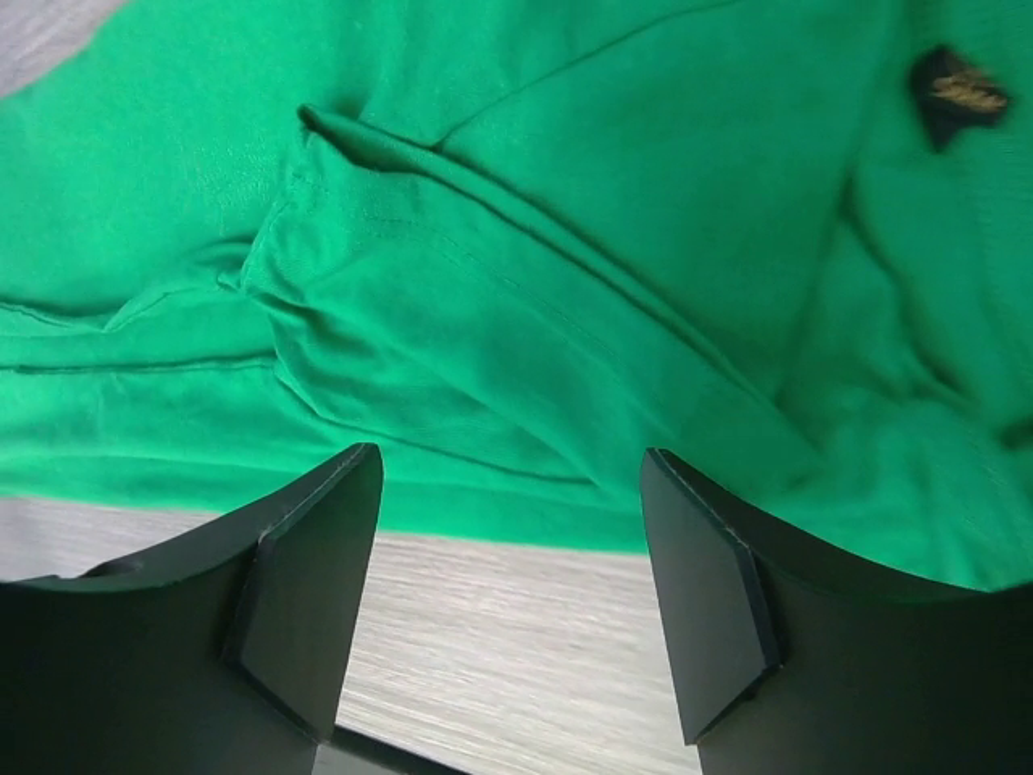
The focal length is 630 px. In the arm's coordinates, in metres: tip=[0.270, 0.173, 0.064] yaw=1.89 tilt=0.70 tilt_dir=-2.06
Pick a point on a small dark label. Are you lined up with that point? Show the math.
Small dark label: at (964, 94)
Going straight down, the gripper lands at: (585, 398)
Gap right in the image ≈ 0.076 m
Gap up in the image ≈ 0.080 m
Image right, in the arm's axes = (cos(yaw), sin(yaw)) = (cos(1.89), sin(1.89)) = (-0.314, 0.949)
Image up, in the arm's axes = (-sin(yaw), cos(yaw)) = (-0.949, -0.314)
Move = gap right × image right + gap up × image up = 0.076 × (-0.314, 0.949) + 0.080 × (-0.949, -0.314) = (-0.100, 0.047) m
Goal = tip + move = (0.270, 0.173) + (-0.100, 0.047) = (0.170, 0.220) m
Length of the move = √((-0.100)² + 0.047²) = 0.110 m
Lined up (within 0.02 m)? 0.110 ≥ 0.02, so no
